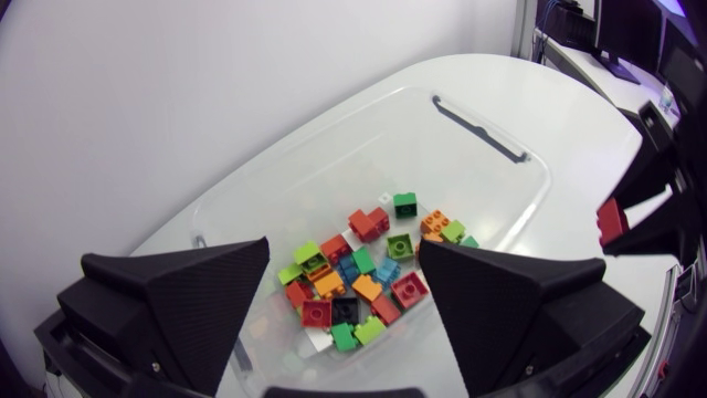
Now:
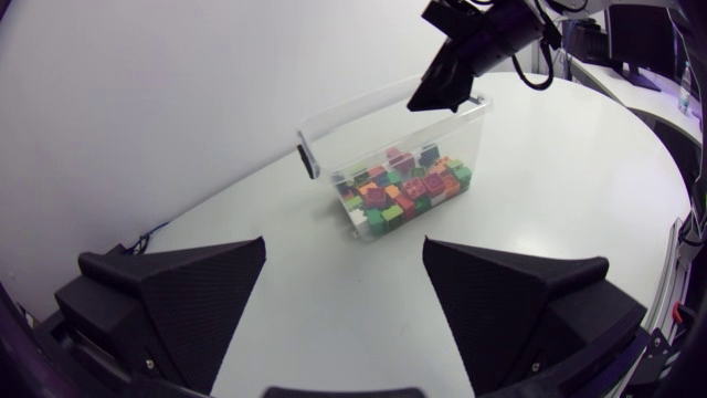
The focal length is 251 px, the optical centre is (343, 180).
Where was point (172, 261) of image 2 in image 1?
on the gripper
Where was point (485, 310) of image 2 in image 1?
on the gripper
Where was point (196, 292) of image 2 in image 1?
on the gripper
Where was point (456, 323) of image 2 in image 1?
on the gripper
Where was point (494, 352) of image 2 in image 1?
on the gripper
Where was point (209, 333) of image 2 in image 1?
on the gripper
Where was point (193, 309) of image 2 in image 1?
on the gripper
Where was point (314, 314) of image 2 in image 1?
out of view
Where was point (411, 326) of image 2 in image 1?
out of view
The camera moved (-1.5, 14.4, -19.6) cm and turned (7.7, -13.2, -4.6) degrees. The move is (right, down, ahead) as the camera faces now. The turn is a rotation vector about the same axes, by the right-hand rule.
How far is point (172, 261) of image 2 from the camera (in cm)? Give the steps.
Match in image 1: it moves with the camera, so can't triangulate
Depth by eye ≈ 5.3 cm
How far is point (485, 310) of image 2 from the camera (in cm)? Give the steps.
Match in image 1: it moves with the camera, so can't triangulate
Depth by eye ≈ 5.7 cm
